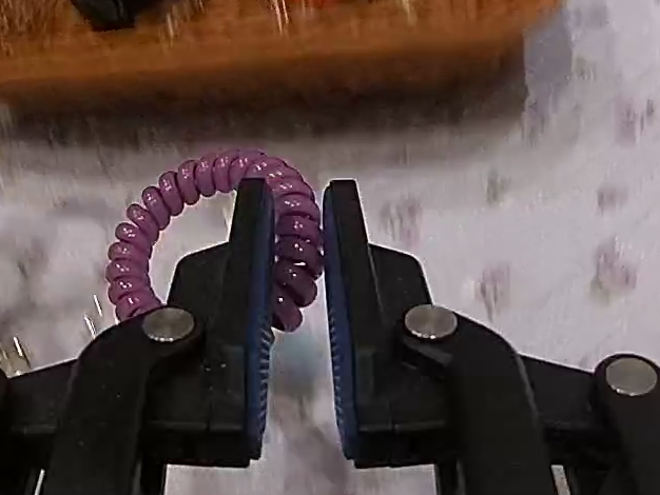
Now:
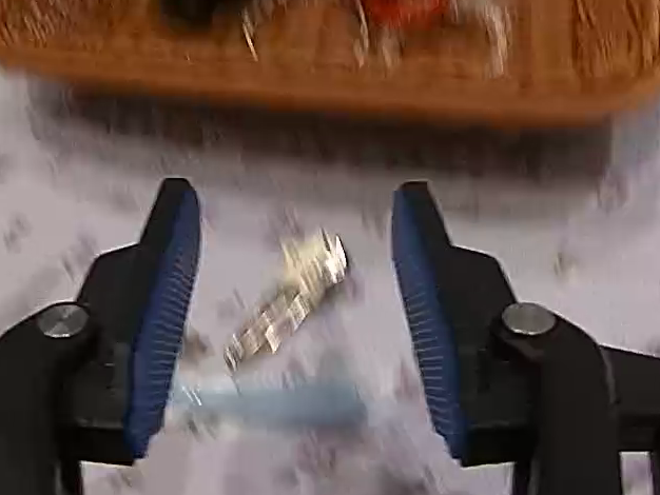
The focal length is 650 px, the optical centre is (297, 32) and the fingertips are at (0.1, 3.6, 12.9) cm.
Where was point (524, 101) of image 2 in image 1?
[425, 35]
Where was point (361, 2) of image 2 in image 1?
out of view
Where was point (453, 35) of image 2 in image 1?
[361, 4]
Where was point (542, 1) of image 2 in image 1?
out of view
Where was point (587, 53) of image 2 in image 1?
[490, 2]
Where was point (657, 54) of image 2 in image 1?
out of view
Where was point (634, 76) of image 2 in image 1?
out of view
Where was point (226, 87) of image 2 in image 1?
[151, 68]
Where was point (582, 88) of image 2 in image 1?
[478, 16]
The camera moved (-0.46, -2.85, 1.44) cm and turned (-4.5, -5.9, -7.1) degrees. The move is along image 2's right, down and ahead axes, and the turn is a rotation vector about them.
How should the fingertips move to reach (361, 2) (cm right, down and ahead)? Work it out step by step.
Same point in image 1: out of view, so can't triangulate
Depth by eye ≈ 26.6 cm
Right of the camera = (x - centre x) · depth / focal length = (361 - 297) · 26.6 / 650 = 2.6 cm
Down from the camera = (y - centre y) · depth / focal length = (2 - 32) · 26.6 / 650 = -1.2 cm
From the fingertips = (right, down, depth) - fingertips = (2.6, -1.2, 26.6) - (0.1, 3.6, 12.9) = (2.5, -4.8, 13.7) cm
Between the fingers? no
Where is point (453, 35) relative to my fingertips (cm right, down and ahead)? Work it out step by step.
Same point in image 1: (361, 4)
Lens distortion: small
Without the rotation = (361, 4) rotated by (4.5, 5.9, 7.1) degrees = (436, -36)
Disparity in y = -36 - 35 = -71 px
Pixels from centre = -36 - 32 = -68 px
Depth = (focal length · move down - pixels from centre · move ahead) / disparity = (650 · (-2.85) - (-68) · 1.44) / (-71) = (-1852.5 - (-97.92)) / (-71) = -1754.58 / (-71) = 24.7 cm
Right of the camera ≈ 6.1 cm
Down from the camera ≈ 0.1 cm
From the fingertips = (right, down, depth) - fingertips = (6.1, 0.1, 24.7) - (0.1, 3.6, 12.9) = (6.0, -3.5, 11.8) cm
Between the fingers? no
